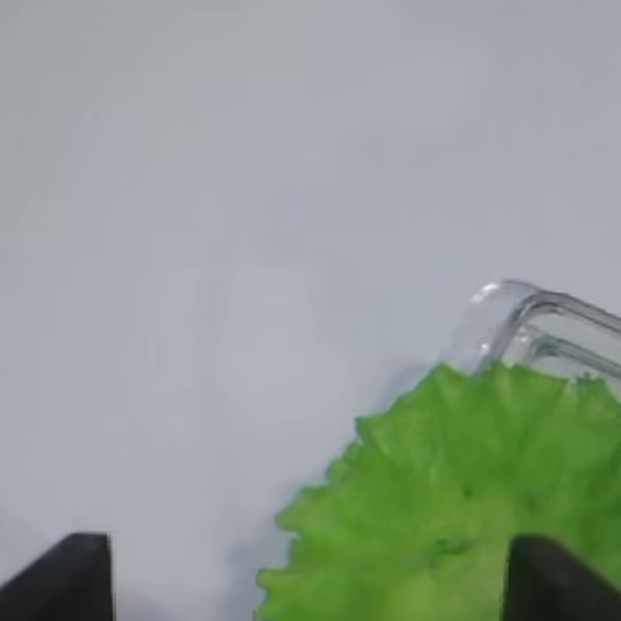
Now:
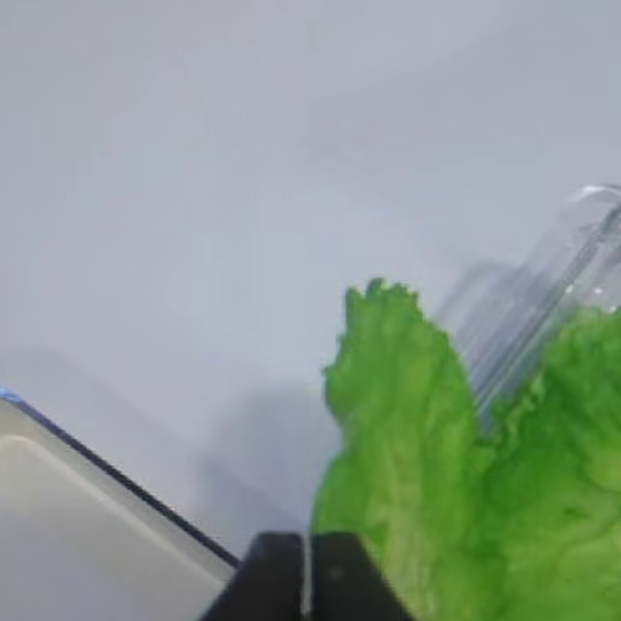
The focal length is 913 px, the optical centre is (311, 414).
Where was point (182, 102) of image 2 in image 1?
[94, 220]
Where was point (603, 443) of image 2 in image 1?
hidden
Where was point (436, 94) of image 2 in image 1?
[350, 193]
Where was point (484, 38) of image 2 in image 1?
[395, 133]
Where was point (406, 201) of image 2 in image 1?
[326, 304]
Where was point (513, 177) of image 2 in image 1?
[434, 271]
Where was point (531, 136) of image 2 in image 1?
[450, 227]
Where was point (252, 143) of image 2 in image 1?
[166, 256]
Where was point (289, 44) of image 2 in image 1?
[200, 153]
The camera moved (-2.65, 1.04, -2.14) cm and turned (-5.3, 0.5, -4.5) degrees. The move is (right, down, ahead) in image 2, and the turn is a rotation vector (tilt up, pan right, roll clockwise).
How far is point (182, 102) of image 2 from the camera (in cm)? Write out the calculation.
In image 1: (94, 220)
Lens distortion: small
Corrected for the turn = (94, 220) rotated by (5.3, -0.5, 4.5) degrees = (100, 112)
Shift in x = 100 - 182 = -82 px
Pixels from centre = 100 - 311 = -211 px
Depth = (focal length × move right - pixels from centre × move ahead) / shift = (913 × (-2.65) - (-211) × (-2.14)) / (-82) = (-2419.45 - 451.54) / (-82) = -2870.99 / (-82) = 35.0 cm
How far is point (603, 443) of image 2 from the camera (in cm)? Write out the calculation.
In image 1: hidden, so can't triangulate
Depth ≈ 24.3 cm
